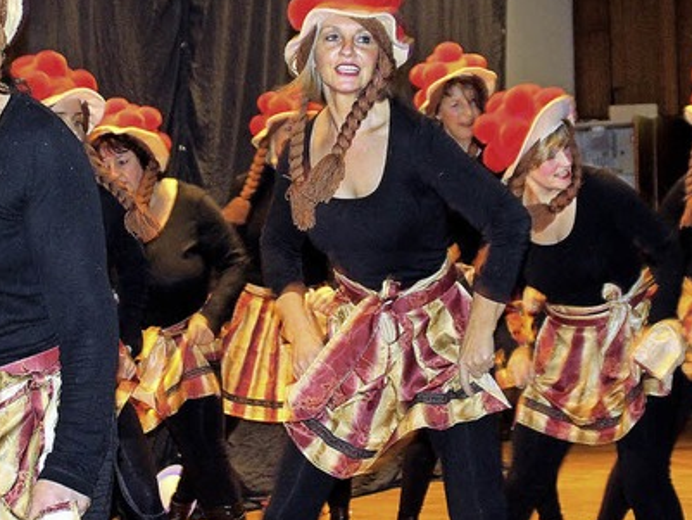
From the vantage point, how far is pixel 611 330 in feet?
13.6

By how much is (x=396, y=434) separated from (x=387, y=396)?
77 millimetres

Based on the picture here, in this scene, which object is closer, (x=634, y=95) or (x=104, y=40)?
(x=104, y=40)

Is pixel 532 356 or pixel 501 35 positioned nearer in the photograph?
pixel 532 356

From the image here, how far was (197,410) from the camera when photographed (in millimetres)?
4608

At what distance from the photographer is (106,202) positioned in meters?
3.62

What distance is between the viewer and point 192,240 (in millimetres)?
4678

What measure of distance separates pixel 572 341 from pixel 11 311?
2.25 meters

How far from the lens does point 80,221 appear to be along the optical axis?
6.91 feet

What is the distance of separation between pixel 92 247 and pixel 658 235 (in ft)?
6.90

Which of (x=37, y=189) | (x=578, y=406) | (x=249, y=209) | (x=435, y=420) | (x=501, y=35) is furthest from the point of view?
(x=501, y=35)

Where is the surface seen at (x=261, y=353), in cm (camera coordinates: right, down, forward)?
(-30, 33, 577)

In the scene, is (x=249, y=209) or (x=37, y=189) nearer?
(x=37, y=189)

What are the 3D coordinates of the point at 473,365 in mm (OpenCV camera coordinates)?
(250, 206, 3163)

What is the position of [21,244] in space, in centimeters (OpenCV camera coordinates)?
(-43, -2, 213)

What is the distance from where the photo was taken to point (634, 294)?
13.7 feet

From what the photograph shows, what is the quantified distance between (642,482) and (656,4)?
6546 millimetres

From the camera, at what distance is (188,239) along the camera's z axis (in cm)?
467

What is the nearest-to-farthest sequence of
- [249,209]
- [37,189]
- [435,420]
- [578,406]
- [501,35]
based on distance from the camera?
1. [37,189]
2. [435,420]
3. [578,406]
4. [249,209]
5. [501,35]

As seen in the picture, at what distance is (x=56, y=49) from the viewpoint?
6363 mm

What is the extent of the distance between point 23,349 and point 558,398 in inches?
85.1

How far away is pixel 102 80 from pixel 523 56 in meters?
3.87

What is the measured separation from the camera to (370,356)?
3.23m
